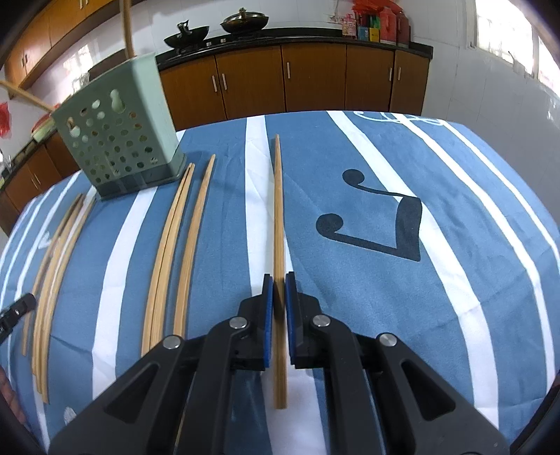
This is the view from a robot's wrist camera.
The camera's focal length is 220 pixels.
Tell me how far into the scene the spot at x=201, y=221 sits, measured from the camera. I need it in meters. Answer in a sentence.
From the viewpoint of this photo, the spot at x=201, y=221 is 0.168 m away.

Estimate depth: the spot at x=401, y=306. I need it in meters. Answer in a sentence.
The camera is separated from the spot at x=401, y=306 by 0.111 m.

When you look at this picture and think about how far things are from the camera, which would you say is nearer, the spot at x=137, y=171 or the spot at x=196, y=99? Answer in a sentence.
In the comparison between the spot at x=137, y=171 and the spot at x=196, y=99, the closer to the camera is the spot at x=137, y=171.

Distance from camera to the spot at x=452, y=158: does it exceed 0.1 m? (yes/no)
Yes.

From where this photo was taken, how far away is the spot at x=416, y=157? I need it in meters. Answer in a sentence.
Relative to the camera, the spot at x=416, y=157 sits at a depth of 0.217 m.

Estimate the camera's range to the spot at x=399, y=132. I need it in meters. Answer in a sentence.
The spot at x=399, y=132 appears at a camera distance of 0.263 m.

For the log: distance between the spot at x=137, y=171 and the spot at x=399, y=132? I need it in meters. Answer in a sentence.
The segment joining the spot at x=137, y=171 and the spot at x=399, y=132 has a length of 0.351 m.

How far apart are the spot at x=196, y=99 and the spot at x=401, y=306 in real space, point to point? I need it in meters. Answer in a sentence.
The straight-line distance between the spot at x=196, y=99 and the spot at x=401, y=306 is 1.352 m.

